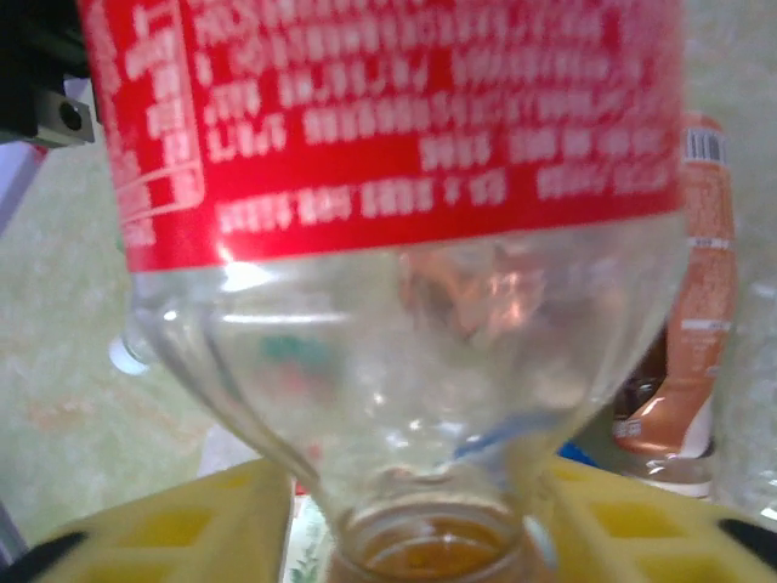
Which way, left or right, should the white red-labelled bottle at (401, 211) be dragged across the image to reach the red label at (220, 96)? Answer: Left
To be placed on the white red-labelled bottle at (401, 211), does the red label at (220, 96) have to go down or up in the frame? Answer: Down
